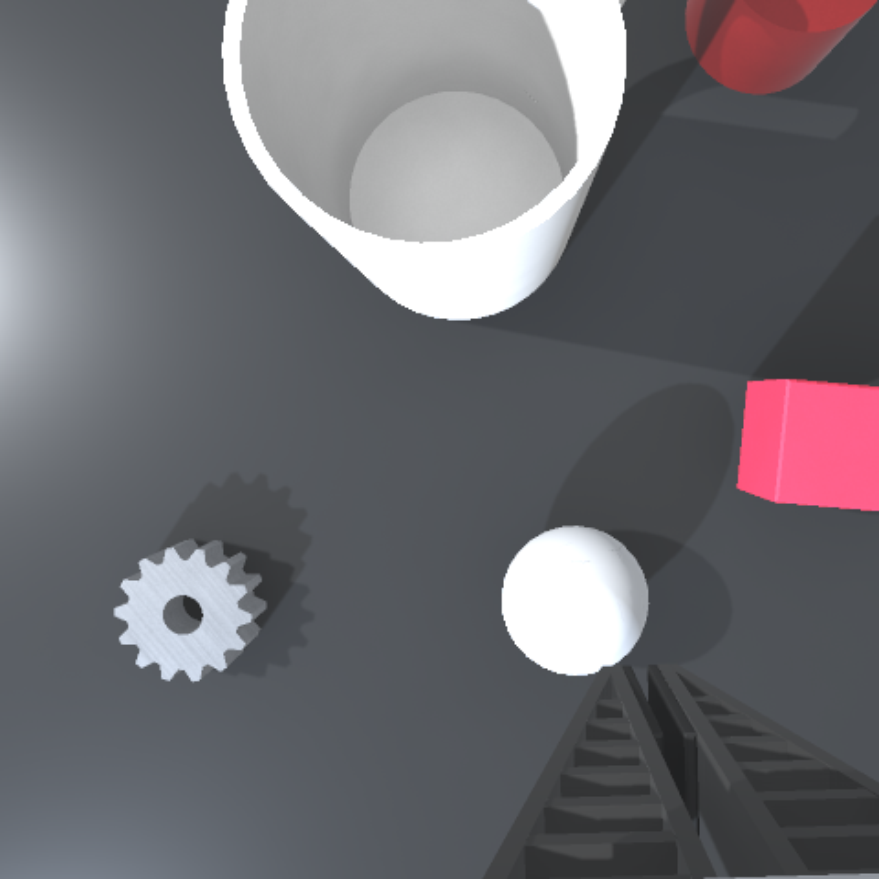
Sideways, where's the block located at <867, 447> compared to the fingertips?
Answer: 74 mm to the right.
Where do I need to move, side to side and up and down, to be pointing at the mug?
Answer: 47 mm to the left, then 139 mm up.
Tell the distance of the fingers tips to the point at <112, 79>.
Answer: About 244 mm.
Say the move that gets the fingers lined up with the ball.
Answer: 5 mm to the left, then 3 mm up.
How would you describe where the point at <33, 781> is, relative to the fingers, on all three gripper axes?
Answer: 175 mm to the left, then 63 mm down, then 123 mm forward.
